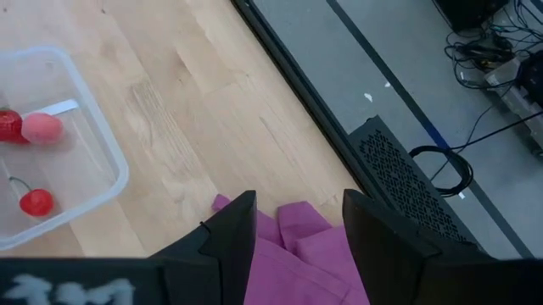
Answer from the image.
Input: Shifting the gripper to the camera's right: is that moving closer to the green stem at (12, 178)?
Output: No.
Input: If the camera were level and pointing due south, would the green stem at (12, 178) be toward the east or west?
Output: East.
